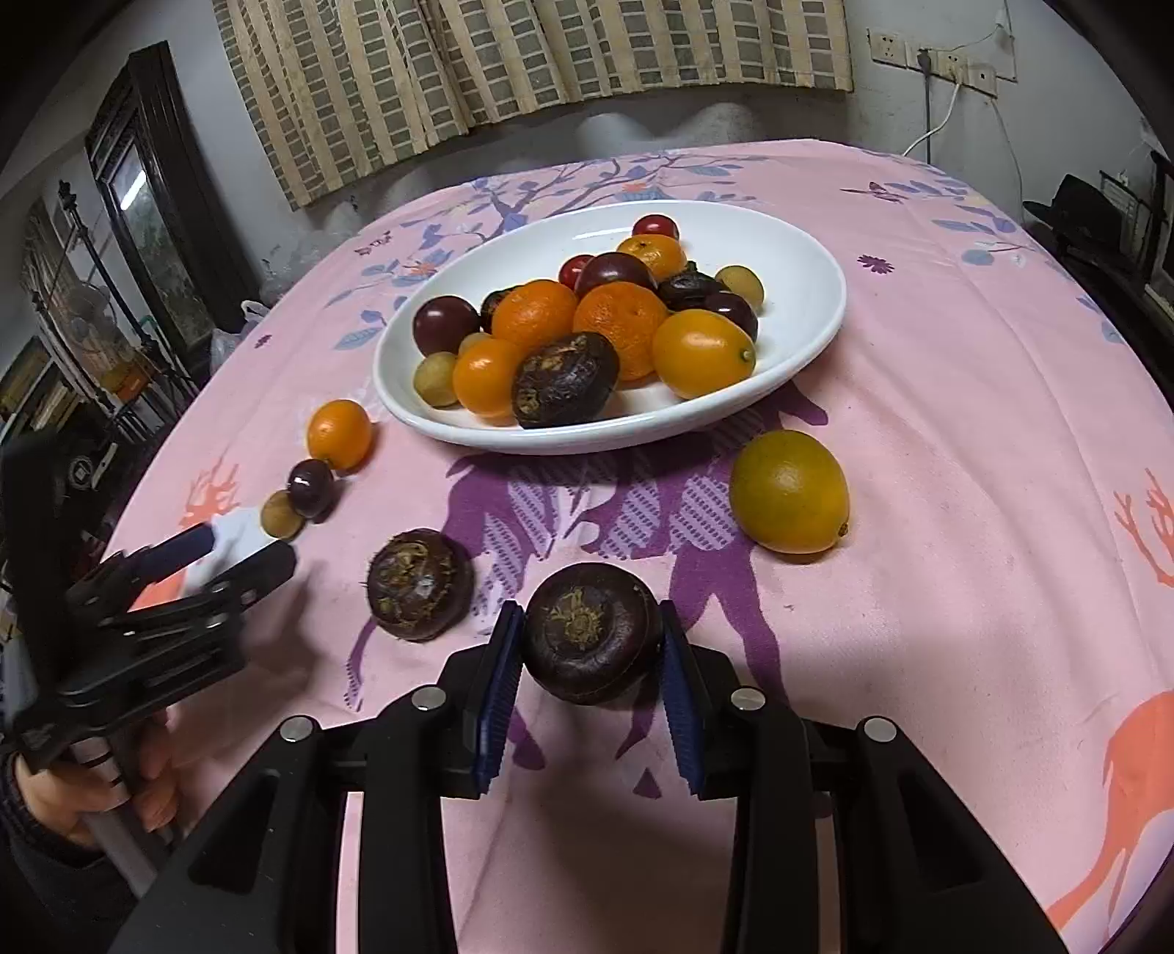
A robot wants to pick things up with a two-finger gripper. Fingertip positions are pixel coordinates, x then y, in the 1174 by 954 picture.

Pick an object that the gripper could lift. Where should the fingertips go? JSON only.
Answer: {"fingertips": [[372, 654], [475, 522]]}

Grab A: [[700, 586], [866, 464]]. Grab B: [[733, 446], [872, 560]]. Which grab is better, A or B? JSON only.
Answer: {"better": "A", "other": "blocked"}

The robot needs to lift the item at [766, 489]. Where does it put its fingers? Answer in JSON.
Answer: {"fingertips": [[690, 565], [852, 455]]}

